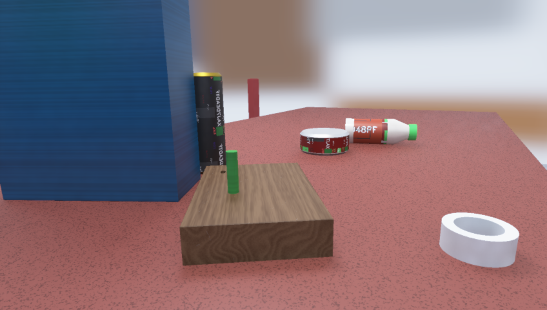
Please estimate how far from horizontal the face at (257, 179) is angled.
About 0°
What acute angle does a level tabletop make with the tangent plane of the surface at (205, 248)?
About 90°
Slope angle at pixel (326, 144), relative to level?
About 90°
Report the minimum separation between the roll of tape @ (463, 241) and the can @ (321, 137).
About 287 mm
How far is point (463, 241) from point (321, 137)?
About 326 mm
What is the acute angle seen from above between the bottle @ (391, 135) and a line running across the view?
About 15°
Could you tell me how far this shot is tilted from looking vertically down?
About 77°
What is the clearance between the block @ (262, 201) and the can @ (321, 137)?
About 161 mm
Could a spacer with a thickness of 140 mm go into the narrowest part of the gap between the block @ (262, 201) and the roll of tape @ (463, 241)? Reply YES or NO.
NO
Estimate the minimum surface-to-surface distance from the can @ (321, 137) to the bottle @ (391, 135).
About 23 mm
